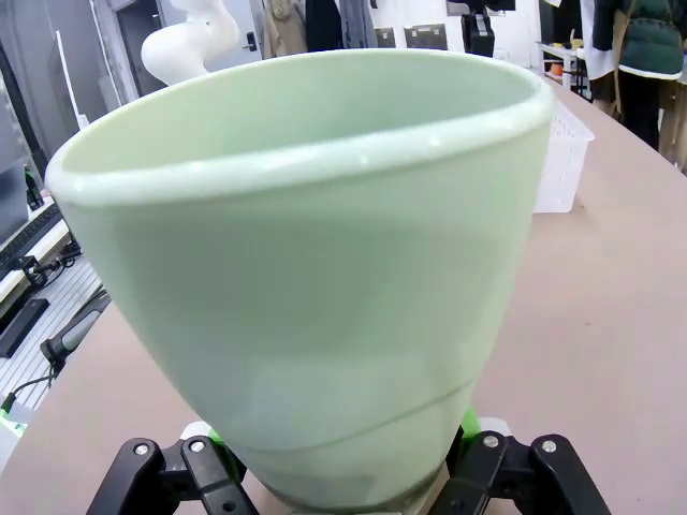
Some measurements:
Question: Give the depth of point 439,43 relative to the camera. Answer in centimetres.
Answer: roughly 314.6 centimetres

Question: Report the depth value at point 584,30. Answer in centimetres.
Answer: roughly 152.4 centimetres

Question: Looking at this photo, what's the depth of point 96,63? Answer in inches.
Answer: roughly 100.1 inches

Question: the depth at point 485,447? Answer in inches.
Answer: roughly 3.5 inches

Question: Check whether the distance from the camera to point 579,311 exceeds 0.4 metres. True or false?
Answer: false

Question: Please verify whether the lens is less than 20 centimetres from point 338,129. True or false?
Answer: true

